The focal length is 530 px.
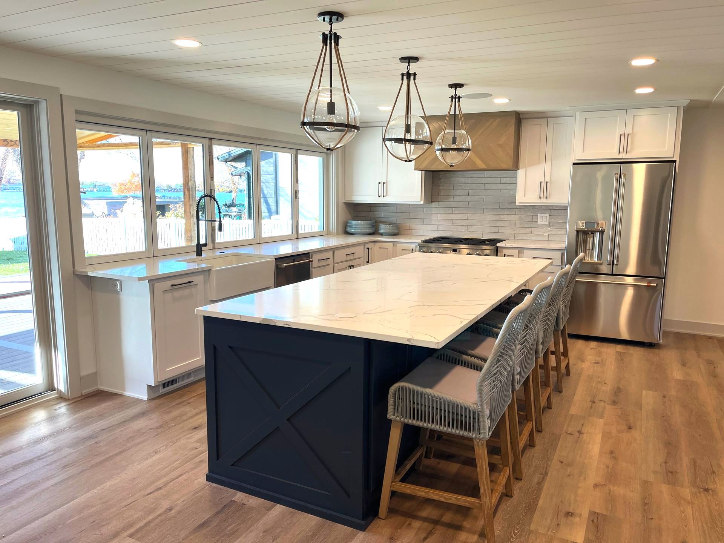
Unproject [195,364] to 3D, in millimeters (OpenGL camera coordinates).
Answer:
(-1204, -670, -3844)

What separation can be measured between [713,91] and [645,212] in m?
1.10

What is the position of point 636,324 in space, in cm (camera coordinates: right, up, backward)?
(255, -49, -495)

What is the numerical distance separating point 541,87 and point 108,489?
3.86 meters

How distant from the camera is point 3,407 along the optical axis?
131 inches

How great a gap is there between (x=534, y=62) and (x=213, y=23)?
192 cm

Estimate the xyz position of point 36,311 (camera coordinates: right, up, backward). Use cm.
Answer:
(-214, -26, -349)

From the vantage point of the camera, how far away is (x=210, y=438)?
2561 mm

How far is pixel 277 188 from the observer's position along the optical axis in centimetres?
555

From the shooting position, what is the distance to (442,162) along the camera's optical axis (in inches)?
224

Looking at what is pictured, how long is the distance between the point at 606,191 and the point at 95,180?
4.26 metres

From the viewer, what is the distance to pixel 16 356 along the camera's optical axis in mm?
3430

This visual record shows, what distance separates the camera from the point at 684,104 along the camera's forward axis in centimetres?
459

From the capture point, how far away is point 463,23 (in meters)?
2.57

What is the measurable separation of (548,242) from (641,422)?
2.61 metres

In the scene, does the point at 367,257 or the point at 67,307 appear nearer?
the point at 67,307

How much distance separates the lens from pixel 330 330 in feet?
6.90

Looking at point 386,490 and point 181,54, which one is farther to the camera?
point 181,54

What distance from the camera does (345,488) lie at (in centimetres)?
226

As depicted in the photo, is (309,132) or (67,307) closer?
(309,132)

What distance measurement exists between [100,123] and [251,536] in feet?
9.62

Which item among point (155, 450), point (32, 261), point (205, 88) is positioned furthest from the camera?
point (205, 88)

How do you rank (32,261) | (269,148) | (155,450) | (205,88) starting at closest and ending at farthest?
(155,450), (32,261), (205,88), (269,148)
